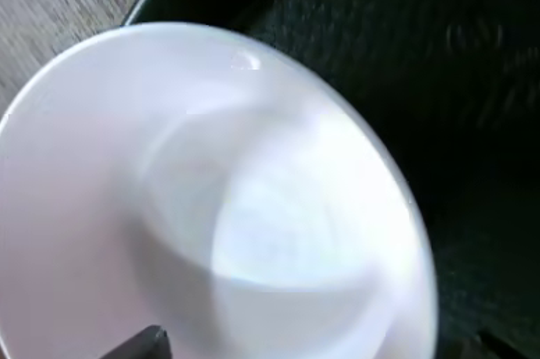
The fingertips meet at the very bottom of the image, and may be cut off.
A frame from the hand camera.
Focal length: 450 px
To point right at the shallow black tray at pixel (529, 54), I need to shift 56 mm to the right and 53 mm up.
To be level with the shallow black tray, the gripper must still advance 51 mm.
